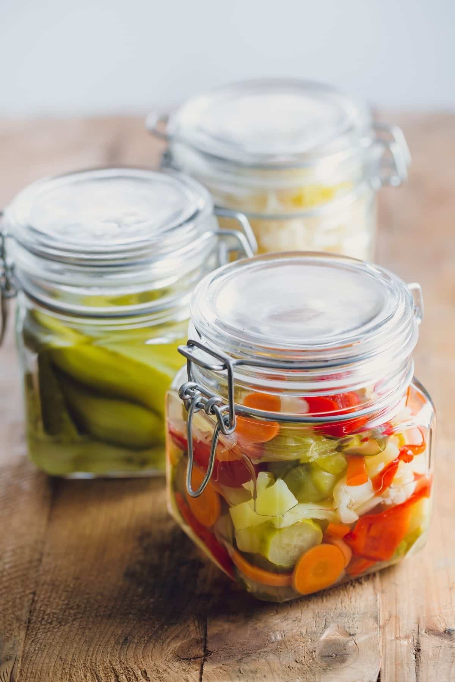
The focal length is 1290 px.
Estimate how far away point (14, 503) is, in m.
0.603
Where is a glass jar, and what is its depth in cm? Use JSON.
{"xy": [301, 424], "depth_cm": 50.3}
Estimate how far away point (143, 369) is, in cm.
58.7
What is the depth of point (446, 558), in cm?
56.0
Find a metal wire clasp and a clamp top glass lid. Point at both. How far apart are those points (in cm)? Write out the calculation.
Metal wire clasp: pixel (205, 403), depth ≈ 50.7 cm
Clamp top glass lid: pixel (304, 307), depth ≈ 52.5 cm
Difference in the image plane ≈ 5.5 cm
Depth difference = 52.5 − 50.7 = 1.8 cm
Distance = √(difference in the image plane² + depth difference²) = √(5.5² + 1.8²) = 5.8 cm
